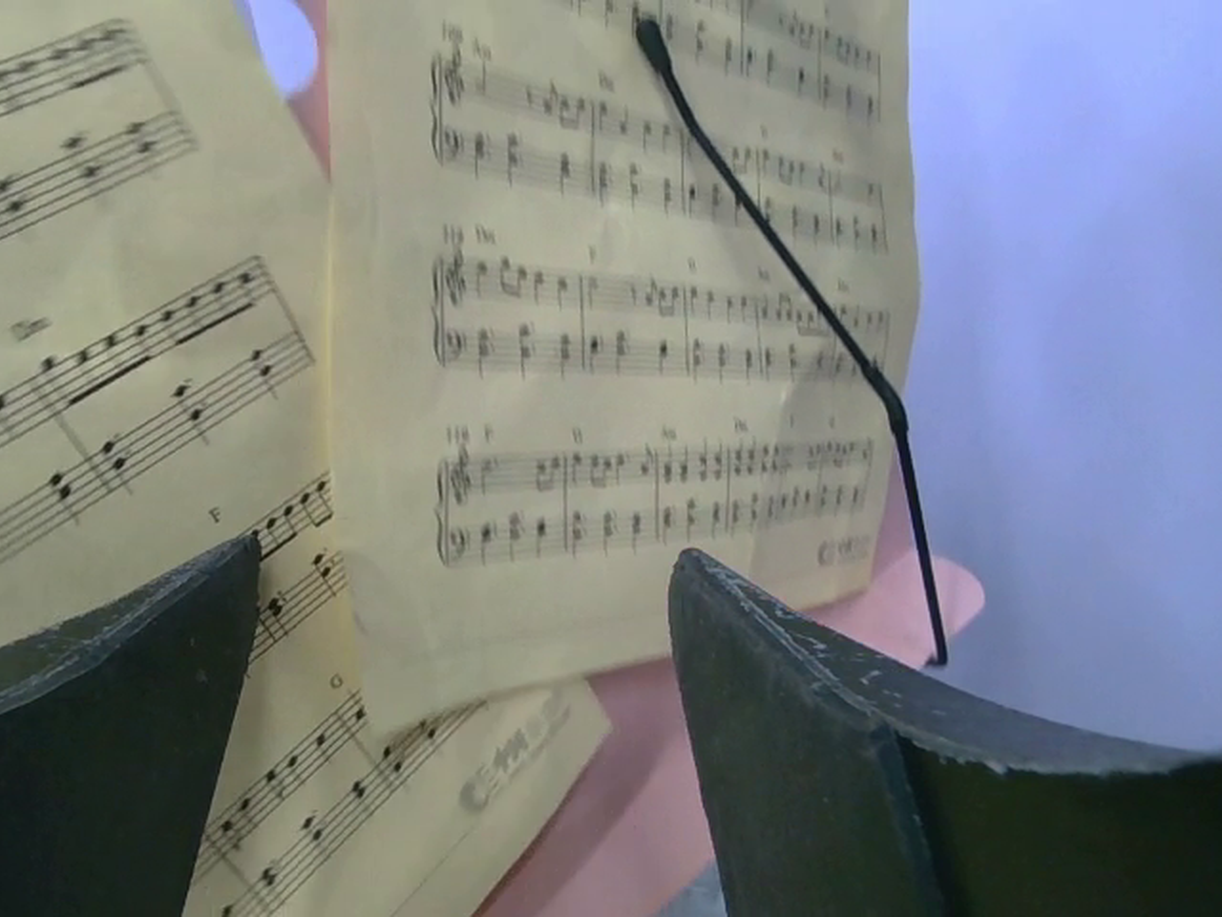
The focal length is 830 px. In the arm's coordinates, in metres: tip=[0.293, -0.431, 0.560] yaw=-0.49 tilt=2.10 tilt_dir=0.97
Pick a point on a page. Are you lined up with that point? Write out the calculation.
Page: at (606, 409)
Going straight down, the gripper lands at: (521, 854)
Gap right in the image: about 0.034 m
Gap up in the image: about 0.053 m
Image right, in the arm's axes = (cos(yaw), sin(yaw)) = (cos(-0.49), sin(-0.49)) = (0.882, -0.471)
Image up, in the arm's axes = (-sin(yaw), cos(yaw)) = (0.471, 0.882)
Move = gap right * image right + gap up * image up = 0.034 * (0.882, -0.471) + 0.053 * (0.471, 0.882) = (0.055, 0.031) m
Goal = tip + move = (0.293, -0.431) + (0.055, 0.031) = (0.348, -0.400) m
Length of the move = sqrt(0.055^2 + 0.031^2) = 0.063 m
Lined up (within 0.02 m)? 0.063 >= 0.02, so no
